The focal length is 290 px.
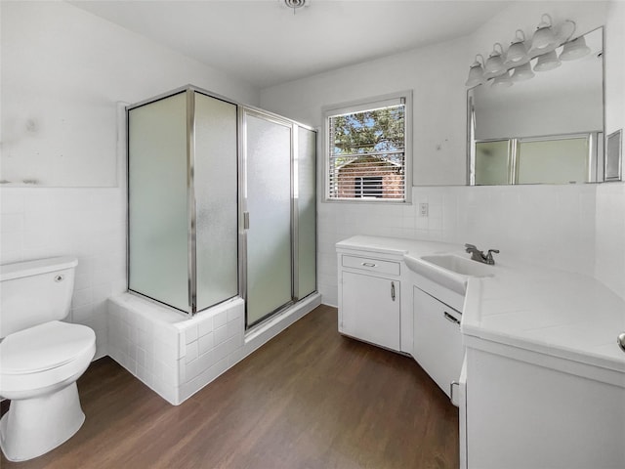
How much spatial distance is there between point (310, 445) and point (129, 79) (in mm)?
2788

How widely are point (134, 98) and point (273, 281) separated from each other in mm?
1881

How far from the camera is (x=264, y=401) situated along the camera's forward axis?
1.75 m

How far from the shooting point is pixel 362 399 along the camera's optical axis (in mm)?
1759

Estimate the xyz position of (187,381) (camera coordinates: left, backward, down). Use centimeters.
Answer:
(77, -177, 91)

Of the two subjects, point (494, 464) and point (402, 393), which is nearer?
point (494, 464)

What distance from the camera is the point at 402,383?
190cm

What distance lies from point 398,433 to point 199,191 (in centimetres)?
182

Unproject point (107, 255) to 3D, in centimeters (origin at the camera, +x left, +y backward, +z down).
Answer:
(155, -216, 16)

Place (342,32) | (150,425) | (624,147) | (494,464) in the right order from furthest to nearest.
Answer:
(342,32)
(150,425)
(624,147)
(494,464)

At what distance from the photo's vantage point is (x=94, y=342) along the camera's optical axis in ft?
5.05

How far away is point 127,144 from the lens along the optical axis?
87.6 inches

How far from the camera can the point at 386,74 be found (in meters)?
2.75

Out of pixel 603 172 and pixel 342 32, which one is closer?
pixel 603 172

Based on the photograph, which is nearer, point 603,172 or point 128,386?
point 603,172

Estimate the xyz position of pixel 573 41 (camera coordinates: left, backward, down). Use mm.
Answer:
(-1435, -1567, -1059)

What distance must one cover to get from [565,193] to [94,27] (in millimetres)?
3286

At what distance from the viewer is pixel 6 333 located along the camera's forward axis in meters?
1.59

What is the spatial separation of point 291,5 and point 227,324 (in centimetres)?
226

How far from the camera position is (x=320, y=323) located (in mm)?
2785

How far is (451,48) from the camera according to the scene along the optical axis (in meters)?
2.42

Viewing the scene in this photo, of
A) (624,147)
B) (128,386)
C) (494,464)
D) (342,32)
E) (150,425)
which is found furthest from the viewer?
(342,32)

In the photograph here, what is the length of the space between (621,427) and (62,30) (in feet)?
10.7
